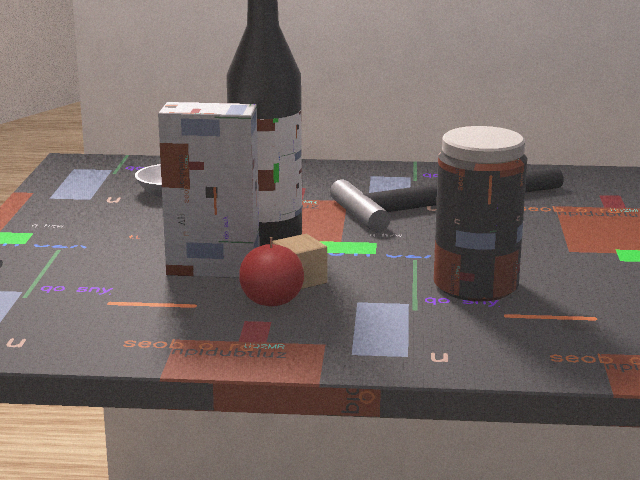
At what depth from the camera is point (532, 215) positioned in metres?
1.382

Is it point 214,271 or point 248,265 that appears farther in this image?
point 214,271

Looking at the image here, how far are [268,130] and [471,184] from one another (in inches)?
8.75

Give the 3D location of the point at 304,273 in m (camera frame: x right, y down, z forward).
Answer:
(-0.015, 0.033, 1.185)

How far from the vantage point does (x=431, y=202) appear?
4.580 feet

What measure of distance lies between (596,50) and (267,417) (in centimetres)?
77.3

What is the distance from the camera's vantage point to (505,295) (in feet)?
3.821

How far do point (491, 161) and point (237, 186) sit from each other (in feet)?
0.814

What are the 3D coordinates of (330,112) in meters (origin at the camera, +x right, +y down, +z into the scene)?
(0.015, -0.186, 1.765)

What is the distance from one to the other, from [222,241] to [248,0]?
240mm

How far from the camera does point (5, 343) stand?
3.543 ft

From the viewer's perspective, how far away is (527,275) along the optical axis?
1222 mm

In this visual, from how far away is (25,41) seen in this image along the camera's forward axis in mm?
4085

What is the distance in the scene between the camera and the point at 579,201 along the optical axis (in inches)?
56.14

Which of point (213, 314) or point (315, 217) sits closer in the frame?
point (213, 314)

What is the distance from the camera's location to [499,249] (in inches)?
44.89

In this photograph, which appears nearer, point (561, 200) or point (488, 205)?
point (488, 205)
